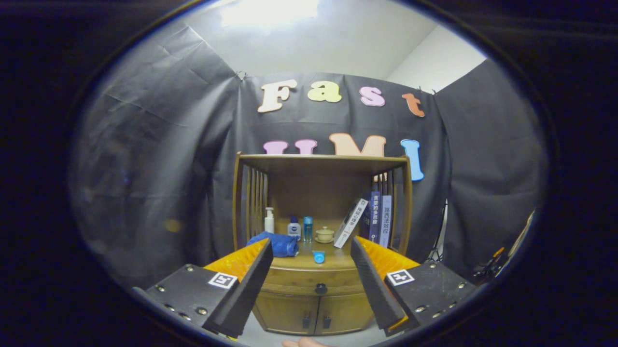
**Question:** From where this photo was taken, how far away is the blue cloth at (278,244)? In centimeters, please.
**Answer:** 49.2

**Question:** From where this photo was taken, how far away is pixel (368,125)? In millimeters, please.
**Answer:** 935

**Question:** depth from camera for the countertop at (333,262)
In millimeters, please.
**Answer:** 458

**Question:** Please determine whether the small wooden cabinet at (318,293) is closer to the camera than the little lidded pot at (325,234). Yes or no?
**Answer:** Yes.

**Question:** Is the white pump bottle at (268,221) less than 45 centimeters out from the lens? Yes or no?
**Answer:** No.

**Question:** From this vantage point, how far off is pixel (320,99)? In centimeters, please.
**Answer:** 99.9

